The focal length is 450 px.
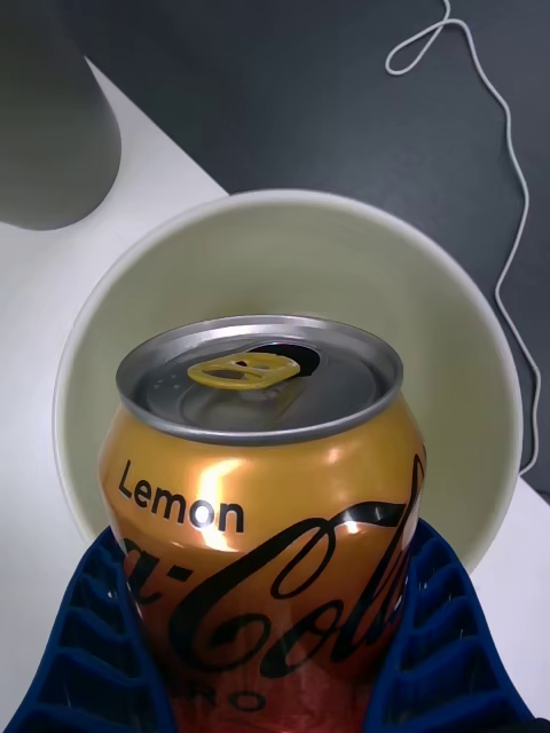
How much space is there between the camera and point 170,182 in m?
0.45

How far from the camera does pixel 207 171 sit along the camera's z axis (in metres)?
0.47

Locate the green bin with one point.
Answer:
[458,344]

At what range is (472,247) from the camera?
1.586ft

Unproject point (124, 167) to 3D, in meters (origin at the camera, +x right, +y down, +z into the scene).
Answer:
(-0.146, -0.203, 0.448)

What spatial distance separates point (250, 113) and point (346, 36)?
138 mm

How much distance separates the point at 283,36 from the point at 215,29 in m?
0.07

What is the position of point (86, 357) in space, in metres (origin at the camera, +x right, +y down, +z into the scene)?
(-0.088, -0.006, 0.214)

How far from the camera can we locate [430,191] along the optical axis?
0.48 meters

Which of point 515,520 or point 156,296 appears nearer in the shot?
point 156,296

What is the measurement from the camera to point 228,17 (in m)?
0.47

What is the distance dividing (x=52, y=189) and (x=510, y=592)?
0.58 metres

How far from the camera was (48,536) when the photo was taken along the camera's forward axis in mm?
456

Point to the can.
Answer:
(269,493)

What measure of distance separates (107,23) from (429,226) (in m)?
0.40

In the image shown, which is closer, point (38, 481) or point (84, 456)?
point (84, 456)

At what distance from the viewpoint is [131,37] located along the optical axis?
1.529ft

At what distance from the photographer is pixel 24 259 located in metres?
0.46
